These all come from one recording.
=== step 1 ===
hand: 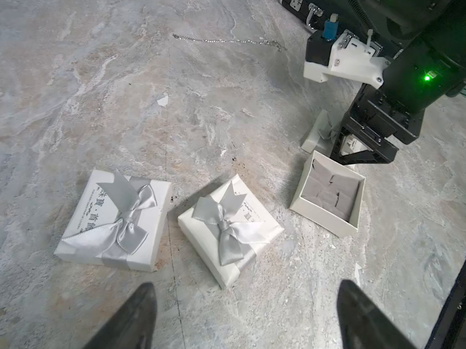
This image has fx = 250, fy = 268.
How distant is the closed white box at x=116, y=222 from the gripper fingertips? About 15.9 centimetres.
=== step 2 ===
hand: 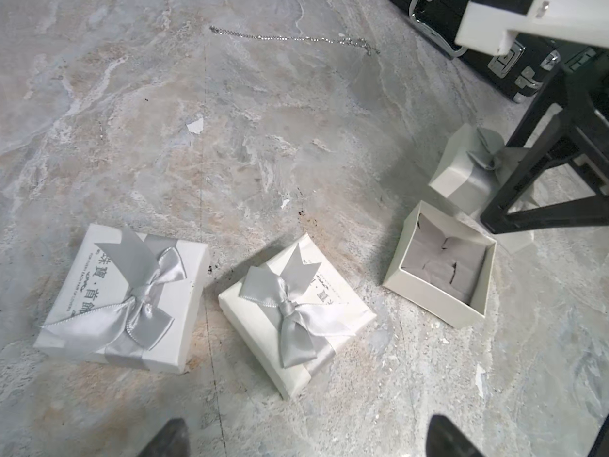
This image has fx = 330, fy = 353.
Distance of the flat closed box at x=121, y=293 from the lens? 18.9 centimetres.
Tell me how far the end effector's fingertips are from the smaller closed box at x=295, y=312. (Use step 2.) I estimate 10.5 centimetres.
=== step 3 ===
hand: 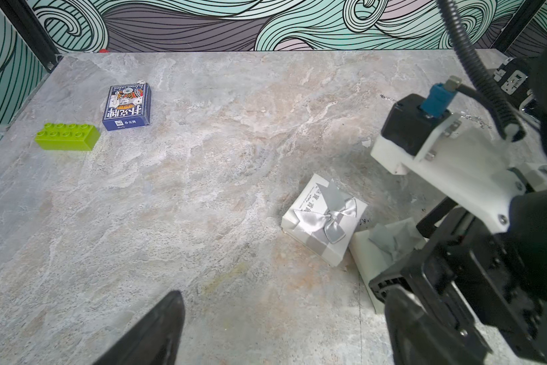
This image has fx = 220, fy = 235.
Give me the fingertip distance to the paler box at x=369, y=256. Estimated at 17.1 centimetres.
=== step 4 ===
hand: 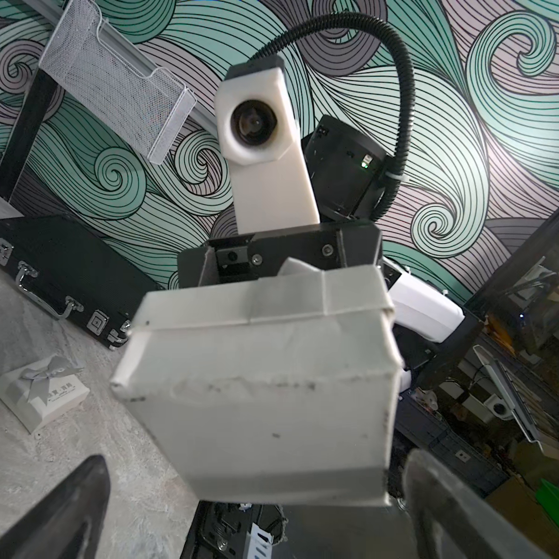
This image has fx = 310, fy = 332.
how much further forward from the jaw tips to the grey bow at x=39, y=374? Approximately 24.7 centimetres.
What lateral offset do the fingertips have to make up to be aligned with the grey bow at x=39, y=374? Should be 27.6 centimetres left.
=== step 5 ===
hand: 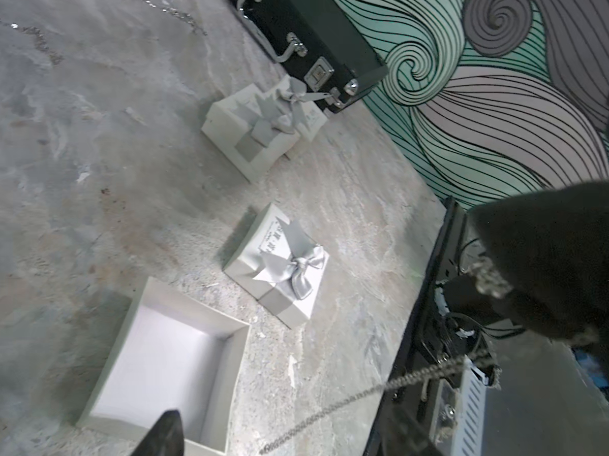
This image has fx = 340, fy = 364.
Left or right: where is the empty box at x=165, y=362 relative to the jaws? Left for the empty box at x=165, y=362.
